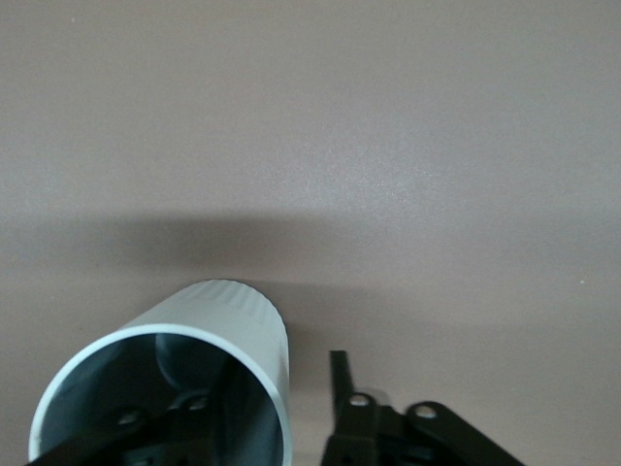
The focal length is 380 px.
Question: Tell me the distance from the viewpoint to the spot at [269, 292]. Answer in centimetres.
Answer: 20.5 cm

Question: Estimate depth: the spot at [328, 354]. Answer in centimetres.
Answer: 20.8 cm

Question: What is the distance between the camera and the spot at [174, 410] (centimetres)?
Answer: 11.6 cm

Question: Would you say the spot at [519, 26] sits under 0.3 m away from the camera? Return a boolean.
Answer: true

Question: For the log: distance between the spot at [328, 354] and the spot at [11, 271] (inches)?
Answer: 6.9 in

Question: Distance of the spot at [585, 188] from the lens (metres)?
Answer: 0.206 m

